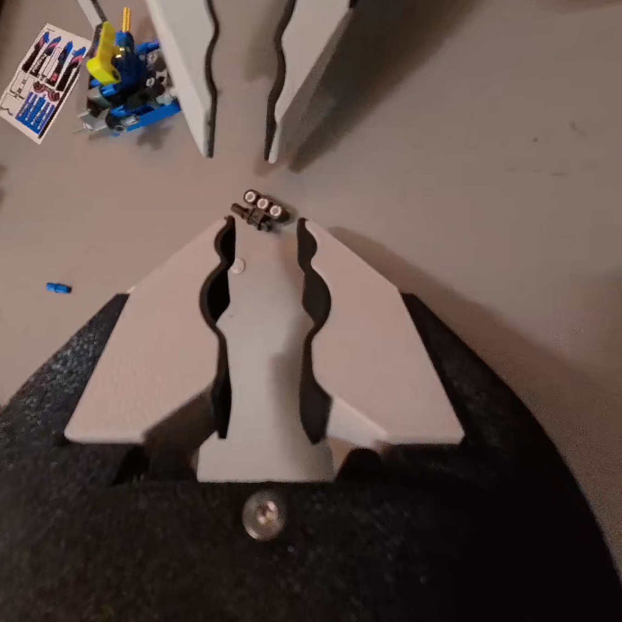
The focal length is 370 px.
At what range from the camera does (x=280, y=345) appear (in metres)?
0.168

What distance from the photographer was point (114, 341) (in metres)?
0.078

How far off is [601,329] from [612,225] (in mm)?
36

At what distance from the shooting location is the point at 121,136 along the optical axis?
0.689 feet

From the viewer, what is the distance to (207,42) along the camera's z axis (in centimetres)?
11.4

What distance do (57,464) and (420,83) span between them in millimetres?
186

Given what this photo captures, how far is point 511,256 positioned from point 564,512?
102 millimetres

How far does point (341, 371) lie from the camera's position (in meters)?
0.079

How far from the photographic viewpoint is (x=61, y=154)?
0.224 meters

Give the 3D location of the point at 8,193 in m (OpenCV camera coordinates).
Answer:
(-0.224, -0.088, 0.237)

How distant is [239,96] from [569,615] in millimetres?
216

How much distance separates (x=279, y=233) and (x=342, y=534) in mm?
138

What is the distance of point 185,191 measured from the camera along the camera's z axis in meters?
0.191

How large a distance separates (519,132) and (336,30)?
0.268ft

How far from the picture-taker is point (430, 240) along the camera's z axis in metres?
0.153

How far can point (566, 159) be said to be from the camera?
0.466 feet

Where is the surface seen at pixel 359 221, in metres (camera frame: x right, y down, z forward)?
(0.020, -0.041, 0.162)

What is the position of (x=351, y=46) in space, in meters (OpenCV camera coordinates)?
(0.020, -0.133, 0.170)
